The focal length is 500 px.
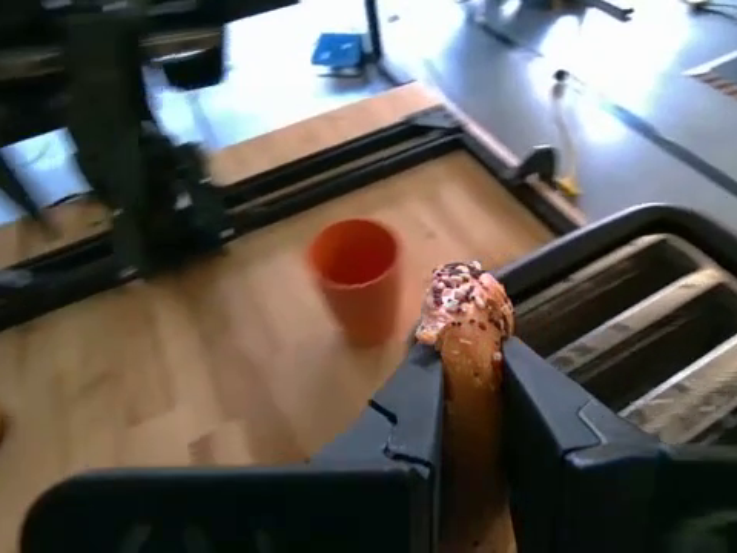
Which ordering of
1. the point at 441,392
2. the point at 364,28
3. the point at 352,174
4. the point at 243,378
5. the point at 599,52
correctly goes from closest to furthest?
1. the point at 441,392
2. the point at 243,378
3. the point at 352,174
4. the point at 599,52
5. the point at 364,28

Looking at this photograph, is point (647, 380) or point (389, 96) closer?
point (647, 380)

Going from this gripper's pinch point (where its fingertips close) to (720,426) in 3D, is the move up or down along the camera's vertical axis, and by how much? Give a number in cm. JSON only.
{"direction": "down", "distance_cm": 5.5}

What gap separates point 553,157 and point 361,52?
2431mm

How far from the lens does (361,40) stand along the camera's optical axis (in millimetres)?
2780

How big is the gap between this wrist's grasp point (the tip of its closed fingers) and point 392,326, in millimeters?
351

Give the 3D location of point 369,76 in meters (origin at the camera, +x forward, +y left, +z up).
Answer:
(2.623, -0.010, 1.045)

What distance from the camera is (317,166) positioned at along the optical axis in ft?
2.132

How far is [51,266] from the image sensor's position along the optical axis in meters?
0.579

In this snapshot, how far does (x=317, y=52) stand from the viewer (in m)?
2.731

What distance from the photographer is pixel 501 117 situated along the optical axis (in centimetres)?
231.6

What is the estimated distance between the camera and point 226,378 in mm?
472

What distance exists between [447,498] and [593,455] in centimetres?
3.3

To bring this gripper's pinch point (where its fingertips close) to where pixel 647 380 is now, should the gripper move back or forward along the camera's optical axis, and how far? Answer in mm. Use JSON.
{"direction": "forward", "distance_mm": 163}

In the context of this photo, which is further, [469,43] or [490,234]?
[469,43]

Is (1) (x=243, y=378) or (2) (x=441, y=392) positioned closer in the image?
(2) (x=441, y=392)

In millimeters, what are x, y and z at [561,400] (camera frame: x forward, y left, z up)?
(74, -30, -19)

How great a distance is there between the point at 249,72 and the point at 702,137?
2277 millimetres

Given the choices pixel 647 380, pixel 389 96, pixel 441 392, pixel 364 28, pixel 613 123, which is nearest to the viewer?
pixel 441 392

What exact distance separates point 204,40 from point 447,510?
264 mm

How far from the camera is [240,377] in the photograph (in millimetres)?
470

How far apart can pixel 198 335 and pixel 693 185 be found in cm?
202.8

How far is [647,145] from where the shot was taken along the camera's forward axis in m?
2.057

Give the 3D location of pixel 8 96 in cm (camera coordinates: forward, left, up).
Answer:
(23.3, 15.5, 7.8)

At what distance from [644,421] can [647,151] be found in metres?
2.176

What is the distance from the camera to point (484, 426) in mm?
86

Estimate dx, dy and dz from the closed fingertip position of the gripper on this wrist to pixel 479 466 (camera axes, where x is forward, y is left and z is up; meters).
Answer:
(-0.022, 0.002, -0.014)
